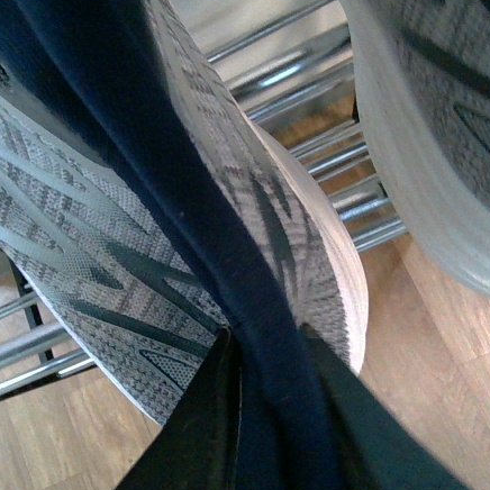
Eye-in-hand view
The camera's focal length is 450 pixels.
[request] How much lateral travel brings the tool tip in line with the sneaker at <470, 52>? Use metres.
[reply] 0.044 to the right
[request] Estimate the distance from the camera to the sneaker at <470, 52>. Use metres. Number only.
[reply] 0.095
